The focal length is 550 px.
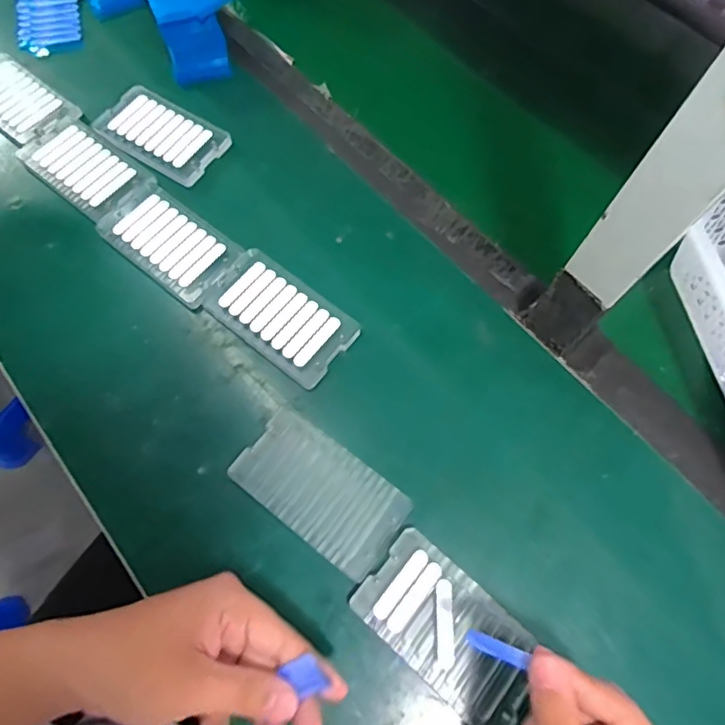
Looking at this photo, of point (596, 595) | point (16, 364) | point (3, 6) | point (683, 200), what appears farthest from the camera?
point (3, 6)

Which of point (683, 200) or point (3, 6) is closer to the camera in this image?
point (683, 200)

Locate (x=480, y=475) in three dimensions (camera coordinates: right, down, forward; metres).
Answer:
(0.090, 0.084, 0.431)

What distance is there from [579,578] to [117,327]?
40.9 centimetres

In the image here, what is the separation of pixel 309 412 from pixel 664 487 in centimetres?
27.4

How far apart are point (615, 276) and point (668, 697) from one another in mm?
280

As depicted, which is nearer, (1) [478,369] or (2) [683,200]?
(2) [683,200]

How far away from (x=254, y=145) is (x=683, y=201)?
1.280ft

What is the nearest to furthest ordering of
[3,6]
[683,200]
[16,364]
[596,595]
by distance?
[683,200]
[596,595]
[16,364]
[3,6]

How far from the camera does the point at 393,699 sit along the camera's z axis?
375mm

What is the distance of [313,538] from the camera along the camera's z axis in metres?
0.40

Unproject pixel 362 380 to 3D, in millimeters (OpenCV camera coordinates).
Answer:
(0, 13, 454)

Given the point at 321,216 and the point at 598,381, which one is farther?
the point at 321,216

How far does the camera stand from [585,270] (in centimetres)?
36.5

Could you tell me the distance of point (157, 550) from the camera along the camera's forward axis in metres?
0.40

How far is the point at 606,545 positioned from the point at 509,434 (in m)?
0.10

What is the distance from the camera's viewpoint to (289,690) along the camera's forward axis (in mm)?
317

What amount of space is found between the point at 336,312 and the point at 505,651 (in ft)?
0.87

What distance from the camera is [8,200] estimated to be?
0.50 metres

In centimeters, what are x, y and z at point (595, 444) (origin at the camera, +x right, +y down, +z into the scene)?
(18.1, 6.2, 43.8)

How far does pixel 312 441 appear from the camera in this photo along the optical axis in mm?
423

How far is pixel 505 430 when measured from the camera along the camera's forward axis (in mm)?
441

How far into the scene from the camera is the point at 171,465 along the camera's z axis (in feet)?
1.39
